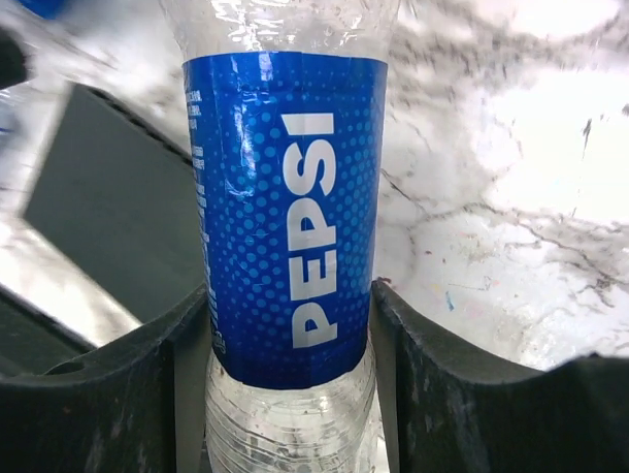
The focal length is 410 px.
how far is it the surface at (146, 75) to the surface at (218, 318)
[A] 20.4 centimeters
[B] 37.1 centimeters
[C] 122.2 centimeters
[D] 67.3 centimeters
A
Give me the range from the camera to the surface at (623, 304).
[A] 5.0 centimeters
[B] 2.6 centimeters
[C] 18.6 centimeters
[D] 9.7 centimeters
C
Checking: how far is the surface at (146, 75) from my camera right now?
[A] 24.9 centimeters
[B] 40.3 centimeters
A
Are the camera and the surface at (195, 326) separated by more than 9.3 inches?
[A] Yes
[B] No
B
